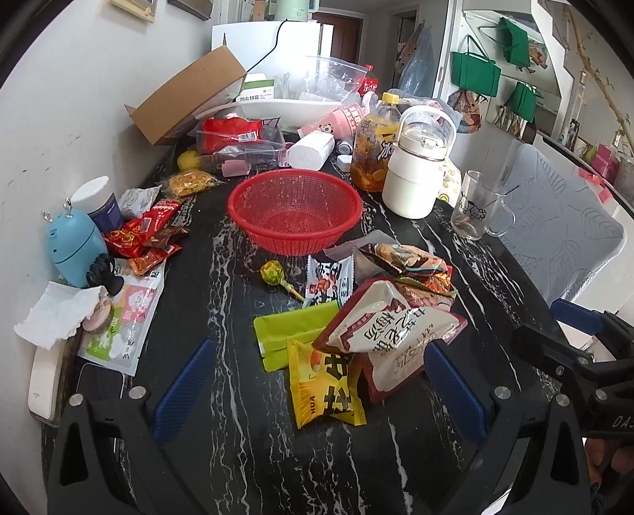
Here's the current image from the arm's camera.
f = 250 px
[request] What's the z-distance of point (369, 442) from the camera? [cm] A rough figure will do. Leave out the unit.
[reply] 17
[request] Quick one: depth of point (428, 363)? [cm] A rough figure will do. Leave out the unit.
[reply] 10
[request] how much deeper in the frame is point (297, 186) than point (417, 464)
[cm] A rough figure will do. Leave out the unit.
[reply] 25
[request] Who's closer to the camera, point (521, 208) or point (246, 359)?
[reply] point (246, 359)
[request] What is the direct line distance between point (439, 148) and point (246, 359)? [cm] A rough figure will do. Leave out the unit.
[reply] 38
